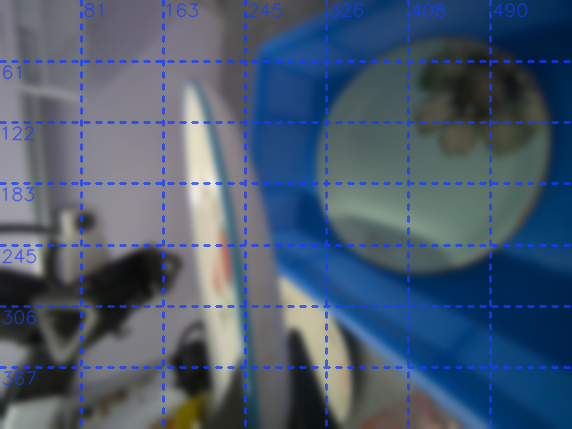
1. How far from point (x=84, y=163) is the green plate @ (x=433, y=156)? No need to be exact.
Roughly 68 cm.
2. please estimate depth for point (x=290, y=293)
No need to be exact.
Roughly 41 cm.
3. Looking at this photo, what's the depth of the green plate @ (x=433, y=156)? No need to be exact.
Roughly 22 cm.
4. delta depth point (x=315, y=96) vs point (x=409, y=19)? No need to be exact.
Roughly 15 cm.
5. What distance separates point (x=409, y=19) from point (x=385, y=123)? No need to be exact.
Roughly 8 cm.
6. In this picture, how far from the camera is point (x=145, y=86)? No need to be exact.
Roughly 56 cm.
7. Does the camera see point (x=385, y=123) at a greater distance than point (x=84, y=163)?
Nope.
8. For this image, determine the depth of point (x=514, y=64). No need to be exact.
Roughly 17 cm.
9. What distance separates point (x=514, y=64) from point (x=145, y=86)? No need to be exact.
Roughly 66 cm.
